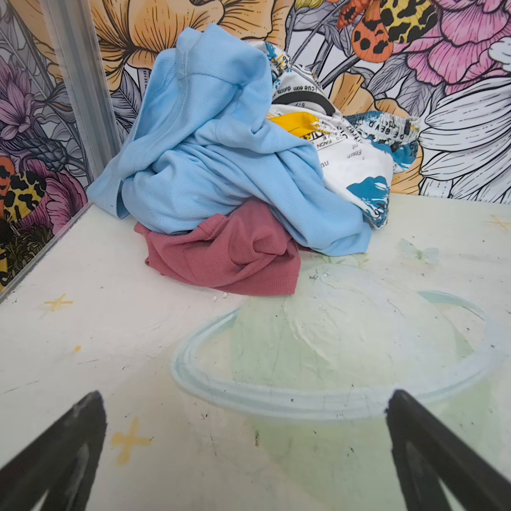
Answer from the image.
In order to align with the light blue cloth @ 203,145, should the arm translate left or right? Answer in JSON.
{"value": "left"}
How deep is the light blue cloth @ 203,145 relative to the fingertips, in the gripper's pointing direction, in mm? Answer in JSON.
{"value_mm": 207}
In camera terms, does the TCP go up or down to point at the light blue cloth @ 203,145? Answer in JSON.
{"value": "up"}
